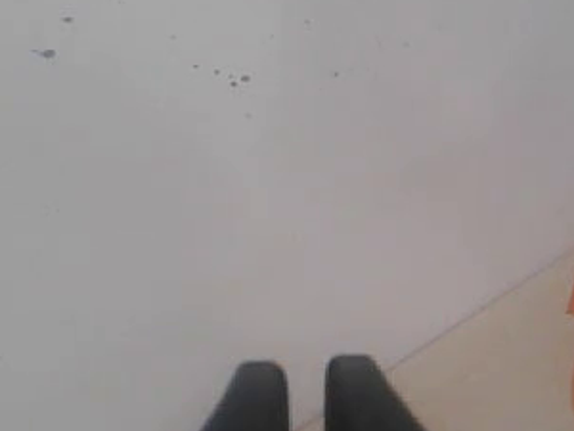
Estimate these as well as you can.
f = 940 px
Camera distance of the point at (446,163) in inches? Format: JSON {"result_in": 29.4}
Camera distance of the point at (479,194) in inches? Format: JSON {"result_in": 30.3}
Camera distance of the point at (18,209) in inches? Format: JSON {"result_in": 25.7}
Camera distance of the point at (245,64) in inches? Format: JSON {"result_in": 26.0}
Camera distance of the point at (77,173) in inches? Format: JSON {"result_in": 25.8}
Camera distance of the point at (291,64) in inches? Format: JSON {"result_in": 26.4}
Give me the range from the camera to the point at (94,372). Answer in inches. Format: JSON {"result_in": 28.6}
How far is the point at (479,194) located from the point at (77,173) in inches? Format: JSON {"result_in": 12.8}
